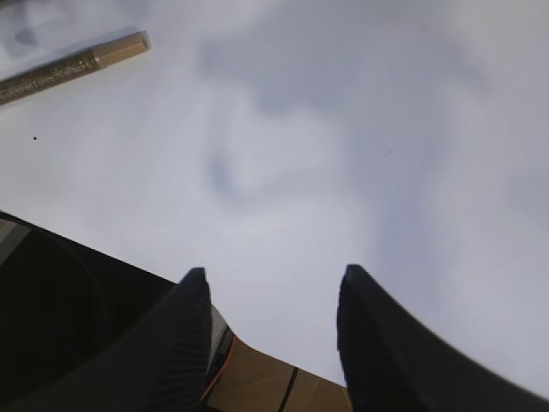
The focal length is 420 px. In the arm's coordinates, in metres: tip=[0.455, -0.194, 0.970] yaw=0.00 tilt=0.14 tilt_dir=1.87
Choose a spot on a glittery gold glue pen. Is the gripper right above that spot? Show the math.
Glittery gold glue pen: at (88, 60)
Where the gripper would land: (277, 153)
Gap right in the picture: about -0.120 m
Gap up in the picture: about 0.060 m
Picture right, in the arm's axes = (cos(yaw), sin(yaw)) = (cos(0.00), sin(0.00)) = (1.000, 0.000)
Picture up, in the arm's axes = (-sin(yaw), cos(yaw)) = (0.000, 1.000)
Move = gap right * picture right + gap up * picture up = -0.120 * (1.000, 0.000) + 0.060 * (0.000, 1.000) = (-0.120, 0.060) m
New position = tip + move = (0.455, -0.194) + (-0.120, 0.060) = (0.335, -0.134) m
Length of the move = sqrt((-0.120)^2 + 0.060^2) = 0.134 m
Lined up (within 0.02 m)? 0.134 >= 0.02, so no
